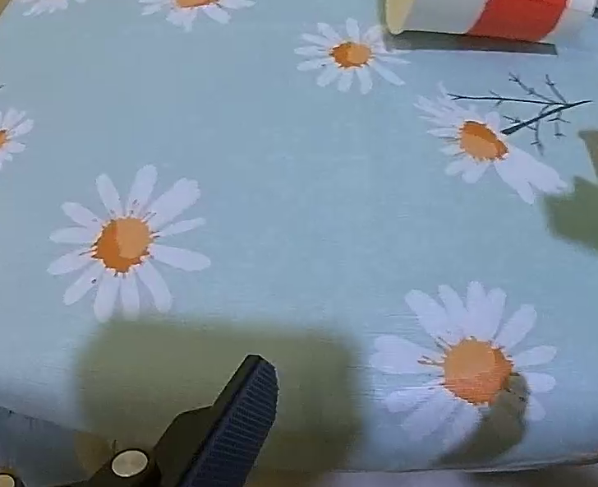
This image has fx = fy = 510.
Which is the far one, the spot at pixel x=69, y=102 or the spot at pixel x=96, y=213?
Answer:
the spot at pixel x=69, y=102
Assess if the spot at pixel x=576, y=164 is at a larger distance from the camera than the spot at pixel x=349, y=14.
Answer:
nope
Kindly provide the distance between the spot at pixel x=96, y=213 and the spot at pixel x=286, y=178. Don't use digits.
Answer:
eight centimetres
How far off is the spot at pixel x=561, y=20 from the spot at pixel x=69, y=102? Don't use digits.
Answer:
twenty-four centimetres
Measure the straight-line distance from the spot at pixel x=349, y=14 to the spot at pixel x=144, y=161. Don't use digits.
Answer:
thirteen centimetres
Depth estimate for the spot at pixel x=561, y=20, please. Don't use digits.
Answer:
twenty centimetres
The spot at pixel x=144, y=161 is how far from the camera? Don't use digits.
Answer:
twenty centimetres
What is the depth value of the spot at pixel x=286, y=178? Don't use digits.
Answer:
nineteen centimetres
